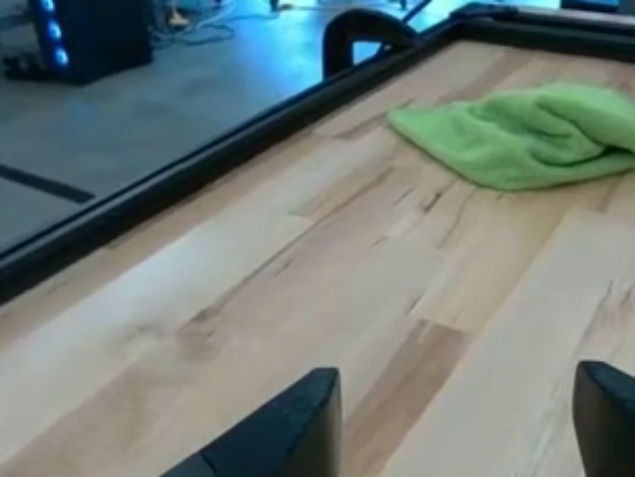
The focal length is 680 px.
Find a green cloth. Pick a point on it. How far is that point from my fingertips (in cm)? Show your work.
Where the fingertips would meet: pixel (454, 394), depth: about 11.0 cm
Green cloth: pixel (560, 133), depth: about 44.3 cm
Ahead = object depth - fingertip depth = 44.3 - 11.0 = 33.3 cm
Right of the fingertips: about 9.9 cm
Down from the fingertips: about -11.2 cm
Straight-line distance = sqrt(ahead^2 + right^2 + down^2) = sqrt(33.3^2 + 9.9^2 + (-11.2)^2) = 36.5 cm
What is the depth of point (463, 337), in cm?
32.7
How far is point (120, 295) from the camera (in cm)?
35.9
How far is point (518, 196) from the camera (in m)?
0.446
